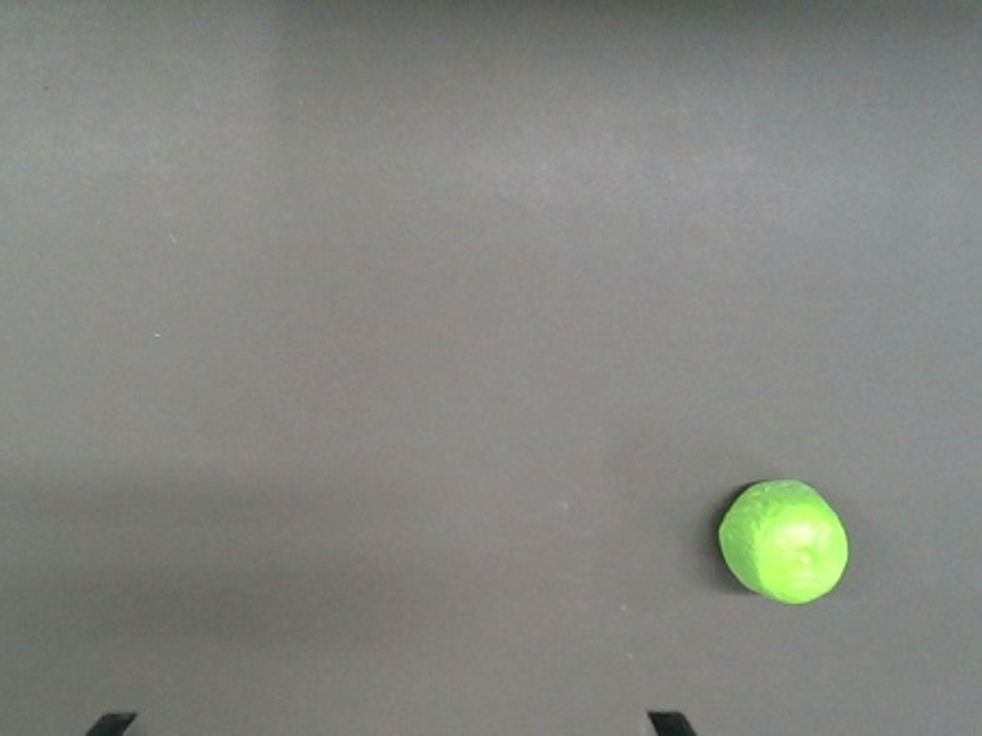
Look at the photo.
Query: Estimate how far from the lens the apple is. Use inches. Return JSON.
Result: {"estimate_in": 20.0}
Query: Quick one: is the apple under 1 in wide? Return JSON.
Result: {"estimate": false}
